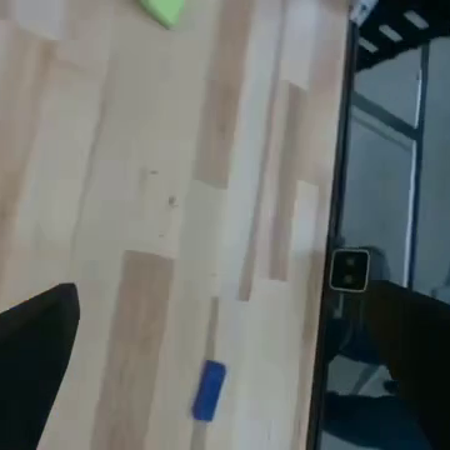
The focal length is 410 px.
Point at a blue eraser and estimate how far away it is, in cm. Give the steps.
Position in the image: (213, 375)
Edge pixels: (201, 421), (217, 361)
Size in pixels = sqrt((217 - 201)^2 + (421 - 361)^2) = 62 px
Physical size ≈ 5.1 cm
Distance = focal length * physical size / size in pixels = 410 * 5.1 / 62 = 33.7 cm
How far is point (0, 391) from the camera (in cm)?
7.0
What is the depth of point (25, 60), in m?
0.302
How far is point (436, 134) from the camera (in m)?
2.159
